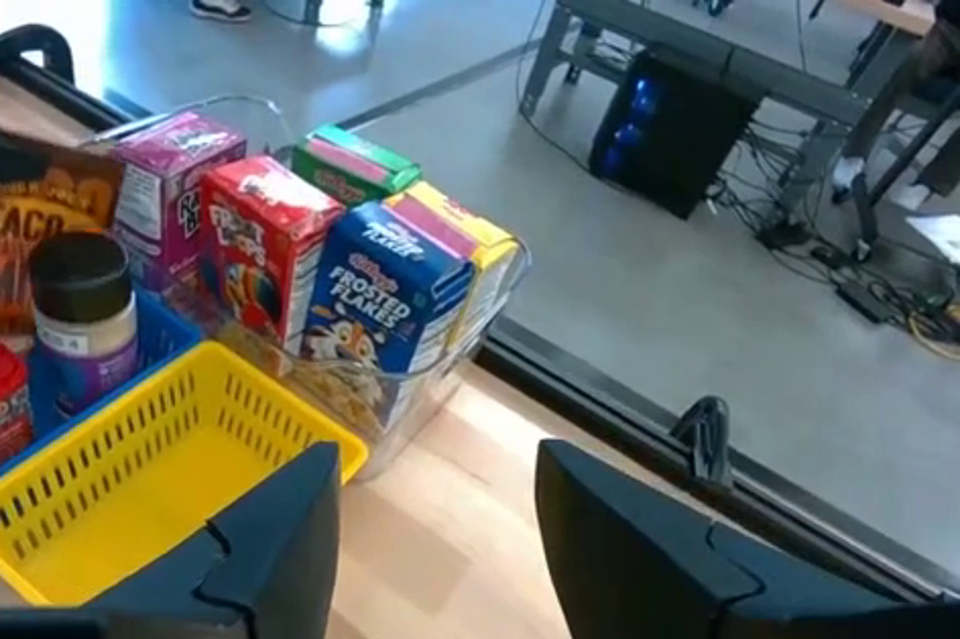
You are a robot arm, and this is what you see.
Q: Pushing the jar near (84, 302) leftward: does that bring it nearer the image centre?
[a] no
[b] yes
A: [a]
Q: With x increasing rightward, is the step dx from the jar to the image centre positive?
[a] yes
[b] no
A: [a]
